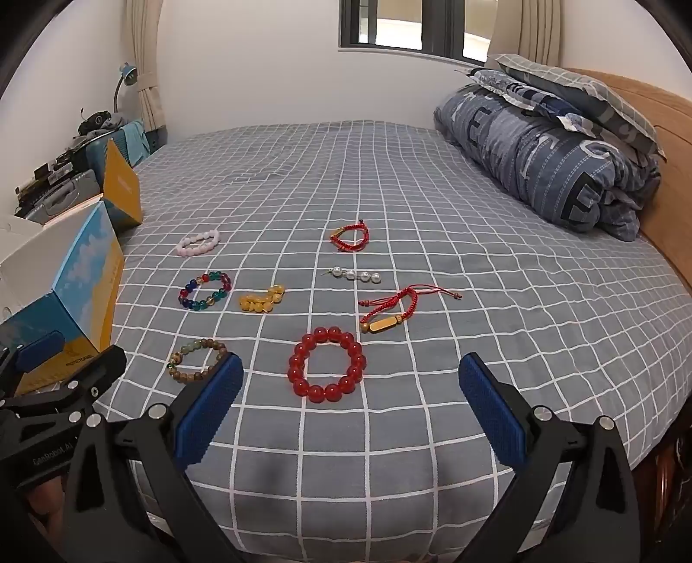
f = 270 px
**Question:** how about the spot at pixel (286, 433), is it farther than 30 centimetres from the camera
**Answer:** no

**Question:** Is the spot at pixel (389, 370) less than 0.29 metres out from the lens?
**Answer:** yes

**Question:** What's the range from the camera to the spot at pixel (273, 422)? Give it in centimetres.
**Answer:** approximately 18.0 centimetres

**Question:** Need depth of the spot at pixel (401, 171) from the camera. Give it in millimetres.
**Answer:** approximately 719 millimetres

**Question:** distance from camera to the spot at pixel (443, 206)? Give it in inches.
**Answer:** approximately 20.5 inches

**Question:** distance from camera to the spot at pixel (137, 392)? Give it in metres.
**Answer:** approximately 0.177 metres

